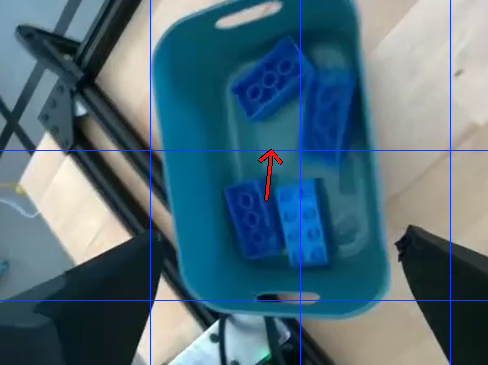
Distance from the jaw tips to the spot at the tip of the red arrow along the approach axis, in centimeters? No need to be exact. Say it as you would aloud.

nineteen centimetres

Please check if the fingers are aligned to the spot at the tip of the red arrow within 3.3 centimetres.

yep

